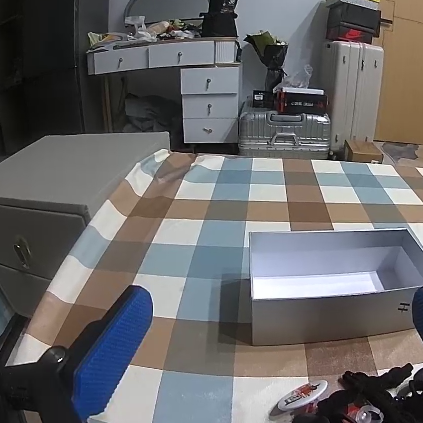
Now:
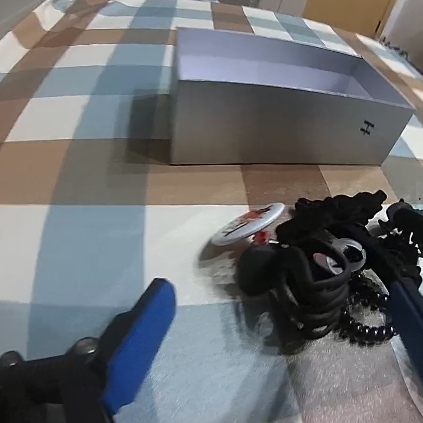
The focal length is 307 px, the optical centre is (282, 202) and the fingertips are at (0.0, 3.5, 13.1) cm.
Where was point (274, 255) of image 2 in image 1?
[316, 419]
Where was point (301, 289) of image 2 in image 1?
out of view
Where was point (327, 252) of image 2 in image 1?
out of view
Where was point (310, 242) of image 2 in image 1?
[336, 415]
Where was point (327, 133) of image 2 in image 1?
[371, 316]
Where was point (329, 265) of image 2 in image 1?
out of view
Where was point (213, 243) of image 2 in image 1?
[278, 407]
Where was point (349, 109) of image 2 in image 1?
[386, 299]
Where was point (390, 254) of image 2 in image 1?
[401, 416]
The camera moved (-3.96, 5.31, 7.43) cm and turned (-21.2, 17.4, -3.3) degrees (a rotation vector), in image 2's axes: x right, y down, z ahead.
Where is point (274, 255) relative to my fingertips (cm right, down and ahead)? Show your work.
Match in image 1: (316, 419)
Lens distortion: too large to triangulate
Depth by eye ≈ 13.8 cm
Right of the camera = (x - centre x) × depth / focal length = (274 - 282) × 13.8 / 307 = -0.4 cm
Down from the camera = (y - centre y) × depth / focal length = (255 - 202) × 13.8 / 307 = 2.4 cm
From the fingertips = (right, down, depth) - fingertips = (-0.4, 2.4, 13.8) - (0.0, 3.5, 13.1) = (-0.4, -1.1, 0.7) cm
Between the fingers? maybe
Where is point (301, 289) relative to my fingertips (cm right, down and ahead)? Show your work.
Match in image 1: out of view, so can't triangulate
Depth by eye ≈ 12.1 cm
Right of the camera = (x - centre x) × depth / focal length = (301 - 282) × 12.1 / 307 = 0.7 cm
Down from the camera = (y - centre y) × depth / focal length = (289 - 202) × 12.1 / 307 = 3.4 cm
From the fingertips = (right, down, depth) - fingertips = (0.7, 3.4, 12.1) - (0.0, 3.5, 13.1) = (0.7, -0.1, -1.0) cm
Between the fingers? yes
